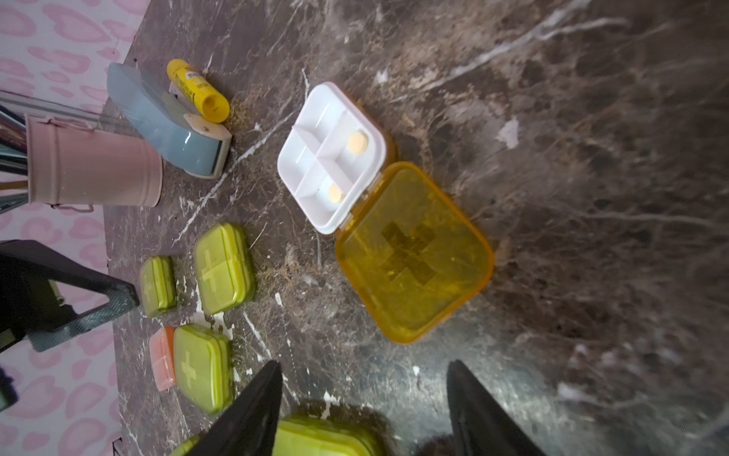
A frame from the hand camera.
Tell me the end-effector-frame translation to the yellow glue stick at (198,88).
6.0 in to the left / 3.6 in up / 7.8 in forward.
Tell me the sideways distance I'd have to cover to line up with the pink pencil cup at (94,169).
12.6 in to the left.
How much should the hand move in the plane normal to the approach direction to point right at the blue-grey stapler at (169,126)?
6.3 in to the left / 2.5 in up.
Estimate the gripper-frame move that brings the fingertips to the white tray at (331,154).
0.7 in to the left / 2.3 in up / 3.4 in forward.
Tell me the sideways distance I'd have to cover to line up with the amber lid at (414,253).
1.1 in to the right.
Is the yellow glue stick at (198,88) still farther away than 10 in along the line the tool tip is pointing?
No.
